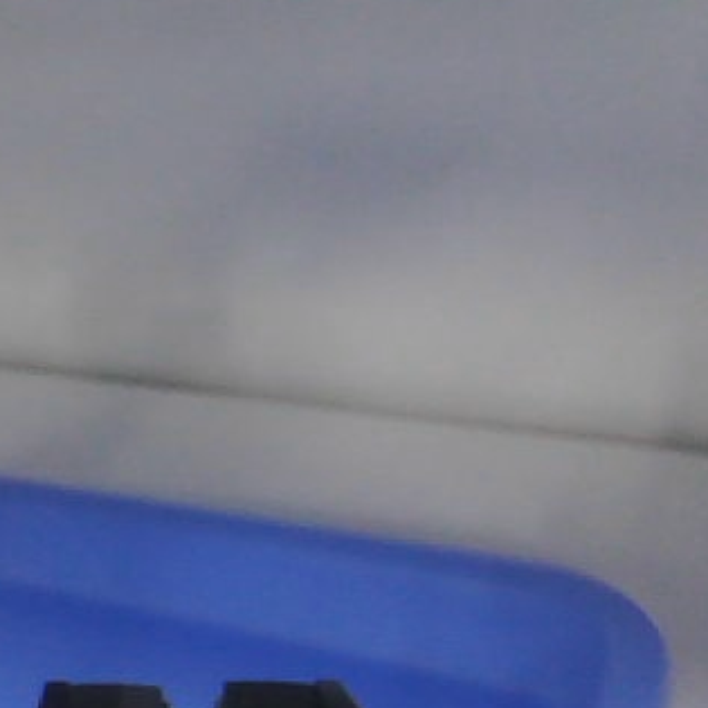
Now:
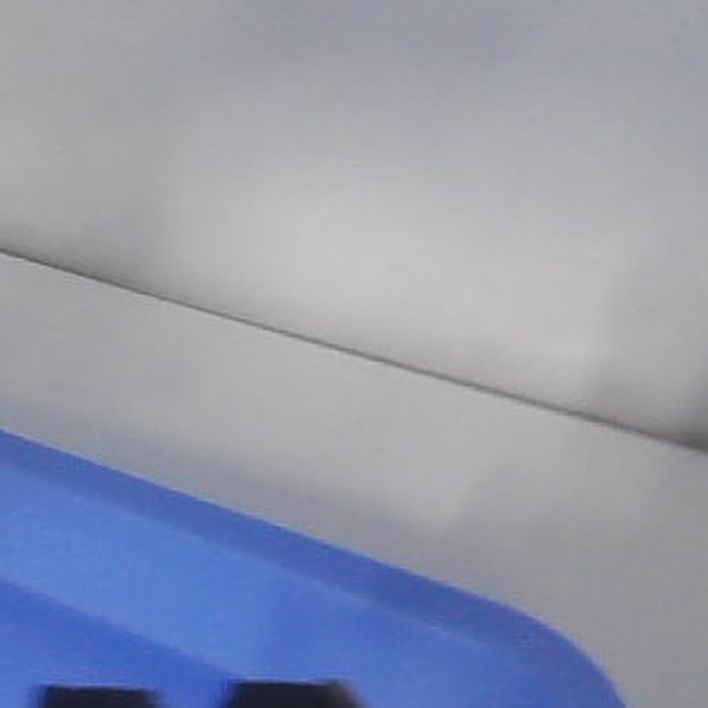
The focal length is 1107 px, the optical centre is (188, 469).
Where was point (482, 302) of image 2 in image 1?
[502, 359]
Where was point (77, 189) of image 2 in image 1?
[159, 321]
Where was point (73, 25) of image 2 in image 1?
[145, 195]
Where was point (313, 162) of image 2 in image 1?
[350, 271]
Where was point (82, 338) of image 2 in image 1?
[182, 435]
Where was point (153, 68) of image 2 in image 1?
[213, 218]
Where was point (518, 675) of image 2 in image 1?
[574, 610]
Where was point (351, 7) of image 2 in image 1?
[364, 152]
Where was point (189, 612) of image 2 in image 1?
[317, 611]
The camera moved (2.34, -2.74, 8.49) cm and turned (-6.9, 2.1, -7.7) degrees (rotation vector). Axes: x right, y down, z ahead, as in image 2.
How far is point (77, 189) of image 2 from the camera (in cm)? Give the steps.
In image 1: (159, 321)
Lens distortion: small
Without the rotation = (159, 321) rotated by (6.9, -2.1, 7.7) degrees = (147, 177)
Disparity in x = 147 - 77 = 70 px
Pixels from centre = 147 - 188 = -41 px
Depth = (focal length × move right - pixels from centre × move ahead) / disparity = (1107 × 2.34 - (-41) × 8.49) / 70 = (2590.38 - (-348.09)) / 70 = 2938.47 / 70 = 42.0 cm
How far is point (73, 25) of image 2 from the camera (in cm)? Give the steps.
In image 1: (145, 195)
Lens distortion: small
Without the rotation = (145, 195) rotated by (6.9, -2.1, 7.7) degrees = (150, 42)
Disparity in x = 150 - 73 = 77 px
Pixels from centre = 150 - 188 = -38 px
Depth = (focal length × move right - pixels from centre × move ahead) / disparity = (1107 × 2.34 - (-38) × 8.49) / 77 = (2590.38 - (-322.62)) / 77 = 2913 / 77 = 37.8 cm
